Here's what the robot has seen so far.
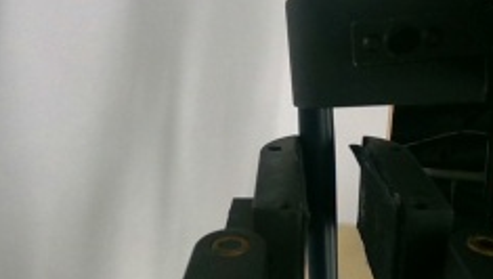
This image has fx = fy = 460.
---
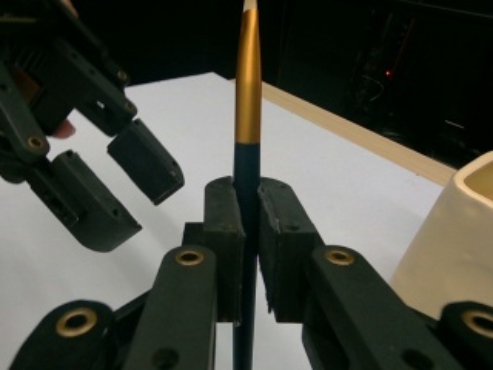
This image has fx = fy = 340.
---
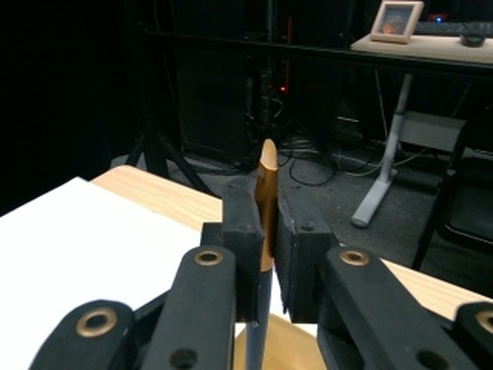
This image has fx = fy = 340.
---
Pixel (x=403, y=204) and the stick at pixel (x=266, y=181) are 168.6 centimetres apart.
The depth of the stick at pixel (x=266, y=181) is 9.5 centimetres.
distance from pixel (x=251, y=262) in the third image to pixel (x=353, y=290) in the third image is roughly 2.5 centimetres
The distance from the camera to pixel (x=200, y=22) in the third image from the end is 18.7 centimetres.
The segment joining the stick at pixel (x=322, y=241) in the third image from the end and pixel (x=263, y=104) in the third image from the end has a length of 14.8 centimetres.
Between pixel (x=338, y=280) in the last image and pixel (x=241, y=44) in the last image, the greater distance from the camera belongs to pixel (x=241, y=44) in the last image.
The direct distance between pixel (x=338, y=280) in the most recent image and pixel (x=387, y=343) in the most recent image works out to 1.7 centimetres.
